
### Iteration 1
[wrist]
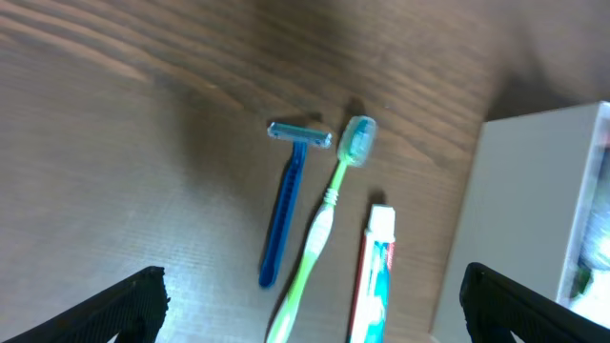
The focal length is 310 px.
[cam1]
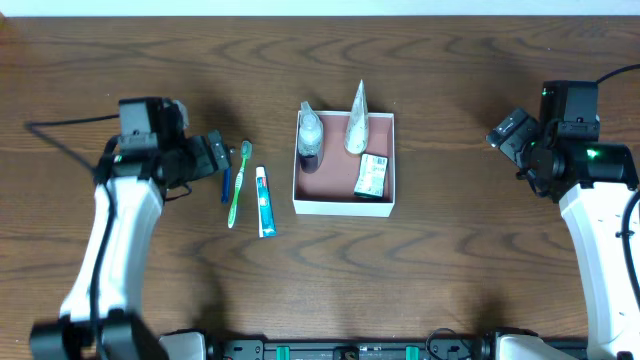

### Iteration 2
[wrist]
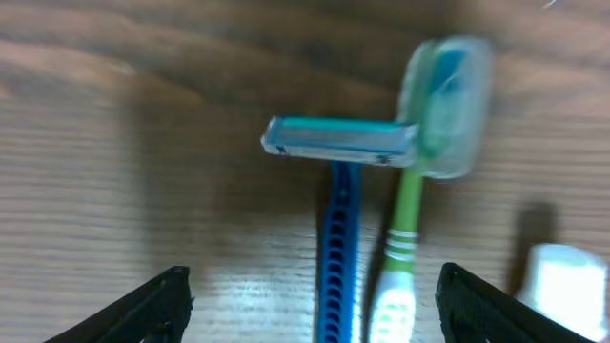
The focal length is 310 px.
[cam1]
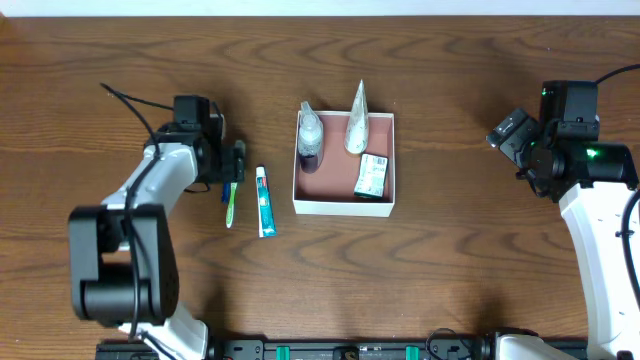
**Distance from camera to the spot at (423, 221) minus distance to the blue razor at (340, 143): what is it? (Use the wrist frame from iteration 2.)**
approximately 2.2 cm

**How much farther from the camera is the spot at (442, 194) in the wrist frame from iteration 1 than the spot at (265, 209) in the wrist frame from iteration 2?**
15.4 cm

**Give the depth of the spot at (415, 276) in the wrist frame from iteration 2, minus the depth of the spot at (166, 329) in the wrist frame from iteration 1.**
-9.2 cm

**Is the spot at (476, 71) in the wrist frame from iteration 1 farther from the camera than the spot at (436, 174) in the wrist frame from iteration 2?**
yes

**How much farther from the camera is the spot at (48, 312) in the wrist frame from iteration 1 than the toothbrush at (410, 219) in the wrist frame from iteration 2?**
8.2 cm

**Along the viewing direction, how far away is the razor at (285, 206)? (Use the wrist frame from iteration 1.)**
approximately 22.0 cm

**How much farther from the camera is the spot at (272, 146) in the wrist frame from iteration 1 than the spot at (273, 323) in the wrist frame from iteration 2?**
10.6 cm

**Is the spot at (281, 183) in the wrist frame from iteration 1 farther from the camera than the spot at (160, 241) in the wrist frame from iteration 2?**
yes

